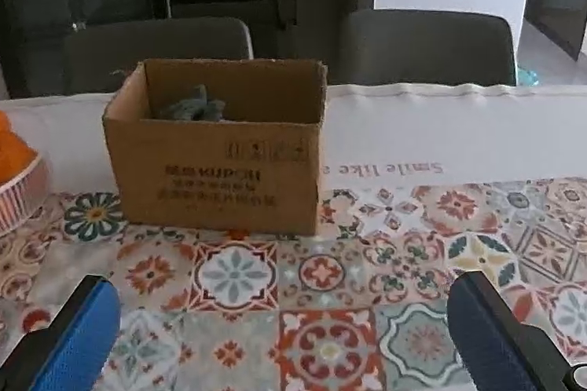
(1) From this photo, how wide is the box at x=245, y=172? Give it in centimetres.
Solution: 22.8cm.
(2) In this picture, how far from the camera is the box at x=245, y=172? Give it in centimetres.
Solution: 50.4cm.
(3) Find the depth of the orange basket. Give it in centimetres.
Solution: 53.2cm.
